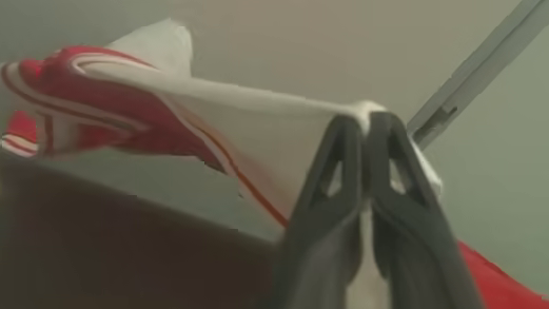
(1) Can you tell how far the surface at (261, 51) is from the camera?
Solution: Around 62.1 cm.
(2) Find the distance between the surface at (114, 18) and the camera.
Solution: Around 56.5 cm.
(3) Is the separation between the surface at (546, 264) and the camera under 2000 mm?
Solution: Yes.
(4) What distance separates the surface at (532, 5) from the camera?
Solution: Around 66.0 cm.
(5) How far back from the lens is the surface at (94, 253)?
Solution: Around 35.0 cm.
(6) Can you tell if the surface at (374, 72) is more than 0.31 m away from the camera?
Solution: Yes.
